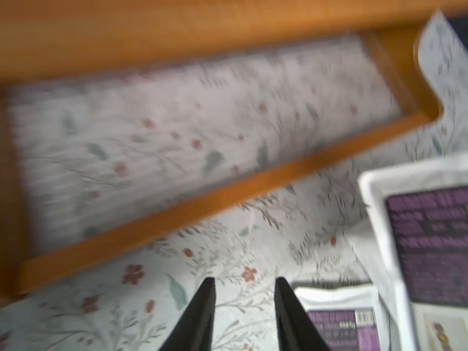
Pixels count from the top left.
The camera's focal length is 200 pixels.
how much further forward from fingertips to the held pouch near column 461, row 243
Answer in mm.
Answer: 14 mm.
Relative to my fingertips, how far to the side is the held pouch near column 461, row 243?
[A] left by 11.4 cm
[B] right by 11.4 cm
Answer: [B] right by 11.4 cm
